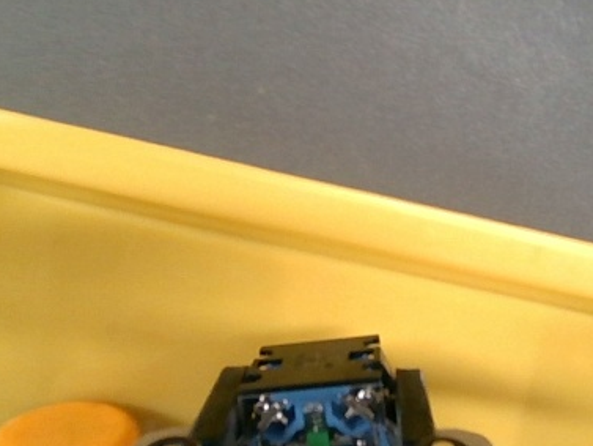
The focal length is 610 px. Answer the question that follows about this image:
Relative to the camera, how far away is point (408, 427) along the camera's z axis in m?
0.129

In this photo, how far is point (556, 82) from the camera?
18.2 centimetres

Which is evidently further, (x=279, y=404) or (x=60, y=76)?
(x=60, y=76)

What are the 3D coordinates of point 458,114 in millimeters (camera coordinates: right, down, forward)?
(50, -34, 184)

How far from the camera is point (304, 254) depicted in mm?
188

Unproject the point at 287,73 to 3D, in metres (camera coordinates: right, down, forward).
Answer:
(-0.003, -0.045, 0.184)

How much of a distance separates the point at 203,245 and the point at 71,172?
4.5 cm

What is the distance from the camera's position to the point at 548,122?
183 millimetres

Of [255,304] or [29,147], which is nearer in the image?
[29,147]

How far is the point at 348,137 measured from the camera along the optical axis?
18.6 cm

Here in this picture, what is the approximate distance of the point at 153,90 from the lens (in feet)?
0.610

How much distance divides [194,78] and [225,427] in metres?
0.102

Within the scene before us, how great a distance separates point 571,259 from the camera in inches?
6.24

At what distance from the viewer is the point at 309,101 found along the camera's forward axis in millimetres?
185

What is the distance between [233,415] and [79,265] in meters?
0.077

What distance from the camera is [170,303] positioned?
0.627 ft

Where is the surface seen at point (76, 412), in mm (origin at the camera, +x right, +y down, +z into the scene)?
(-64, 55, 186)

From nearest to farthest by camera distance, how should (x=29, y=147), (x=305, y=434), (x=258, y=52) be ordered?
(x=305, y=434) → (x=29, y=147) → (x=258, y=52)

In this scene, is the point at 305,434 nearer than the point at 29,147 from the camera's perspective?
Yes

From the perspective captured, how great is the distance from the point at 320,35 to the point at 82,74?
0.072m

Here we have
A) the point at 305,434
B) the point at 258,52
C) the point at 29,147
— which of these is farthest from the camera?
the point at 258,52

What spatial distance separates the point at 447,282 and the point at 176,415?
9.4 cm

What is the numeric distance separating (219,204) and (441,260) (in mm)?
61
